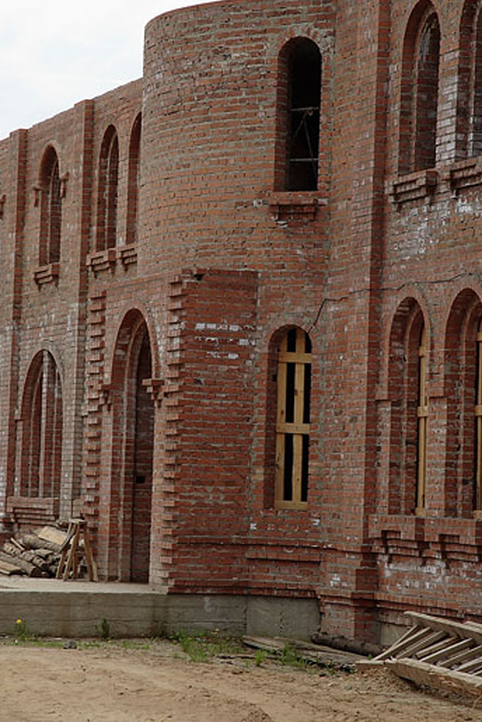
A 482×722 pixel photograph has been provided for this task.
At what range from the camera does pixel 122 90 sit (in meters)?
24.6

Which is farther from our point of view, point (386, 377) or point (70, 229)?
point (70, 229)

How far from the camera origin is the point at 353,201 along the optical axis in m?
18.8

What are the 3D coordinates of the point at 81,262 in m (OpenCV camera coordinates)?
(-2.37, -1.46, 25.57)

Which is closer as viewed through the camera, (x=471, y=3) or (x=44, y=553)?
(x=471, y=3)

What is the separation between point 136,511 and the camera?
21231 millimetres

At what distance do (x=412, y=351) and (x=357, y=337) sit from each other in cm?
68

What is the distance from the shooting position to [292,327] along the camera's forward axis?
19.5 meters

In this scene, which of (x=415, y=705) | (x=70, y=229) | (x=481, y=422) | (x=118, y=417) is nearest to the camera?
(x=415, y=705)

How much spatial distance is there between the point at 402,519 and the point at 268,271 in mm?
3452

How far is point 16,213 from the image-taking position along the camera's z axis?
28122 millimetres

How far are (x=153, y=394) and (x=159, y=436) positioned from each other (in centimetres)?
50

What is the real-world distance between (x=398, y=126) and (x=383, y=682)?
590cm

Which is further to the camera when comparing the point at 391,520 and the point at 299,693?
the point at 391,520

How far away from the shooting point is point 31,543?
77.6ft

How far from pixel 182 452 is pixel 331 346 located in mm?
2019

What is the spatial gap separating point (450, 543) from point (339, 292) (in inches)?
134

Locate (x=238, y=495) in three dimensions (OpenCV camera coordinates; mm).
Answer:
(-24, 1503, 19312)

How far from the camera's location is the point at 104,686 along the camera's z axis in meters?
15.1

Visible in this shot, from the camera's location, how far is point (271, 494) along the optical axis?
19383 millimetres

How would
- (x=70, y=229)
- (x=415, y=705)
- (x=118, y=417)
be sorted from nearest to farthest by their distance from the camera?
1. (x=415, y=705)
2. (x=118, y=417)
3. (x=70, y=229)

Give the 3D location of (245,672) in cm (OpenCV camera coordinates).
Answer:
(5, 298, 1662)

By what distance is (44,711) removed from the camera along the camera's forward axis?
13.9 m
